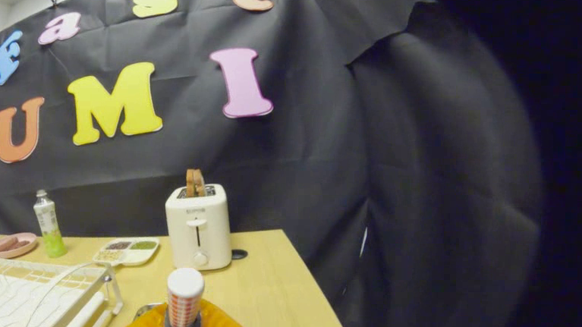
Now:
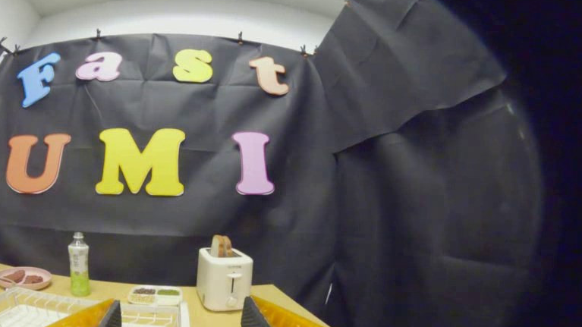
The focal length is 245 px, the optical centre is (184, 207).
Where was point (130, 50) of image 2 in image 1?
[86, 5]
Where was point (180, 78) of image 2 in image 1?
[142, 15]
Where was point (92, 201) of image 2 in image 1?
[73, 154]
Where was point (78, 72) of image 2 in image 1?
[40, 39]
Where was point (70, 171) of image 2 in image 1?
[48, 130]
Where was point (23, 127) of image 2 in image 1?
[3, 102]
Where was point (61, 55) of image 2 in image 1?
[23, 30]
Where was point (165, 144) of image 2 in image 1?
[134, 79]
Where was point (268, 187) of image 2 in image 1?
[264, 106]
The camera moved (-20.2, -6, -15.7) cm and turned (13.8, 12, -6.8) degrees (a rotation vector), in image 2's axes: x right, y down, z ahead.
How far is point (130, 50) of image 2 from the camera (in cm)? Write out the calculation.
In image 1: (86, 5)
Lens distortion: too large to triangulate
Depth ≈ 92.0 cm
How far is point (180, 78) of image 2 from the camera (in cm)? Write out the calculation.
In image 1: (142, 15)
Lens distortion: too large to triangulate
Depth ≈ 93.1 cm
